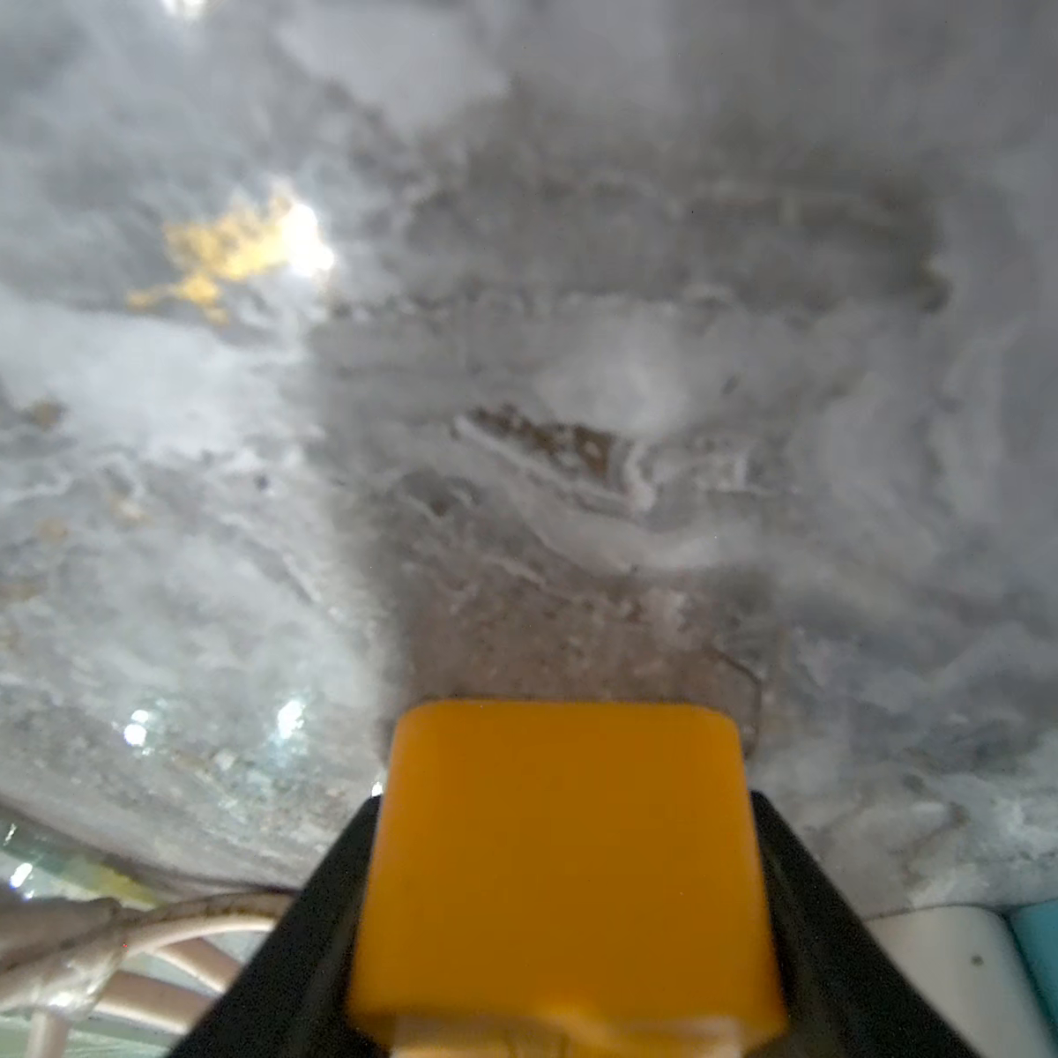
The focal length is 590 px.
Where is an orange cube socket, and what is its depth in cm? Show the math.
Position in the image: (563, 912)
Edges: (368, 879), (763, 879)
Size in the image = 763 - 368 = 395 px
Real size ≈ 4.5 cm
Depth = focal length * real size / size in the image = 590 * 4.5 / 395 = 6.7 cm
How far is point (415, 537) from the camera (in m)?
0.059
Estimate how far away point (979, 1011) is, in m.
0.128
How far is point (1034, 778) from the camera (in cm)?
9.3
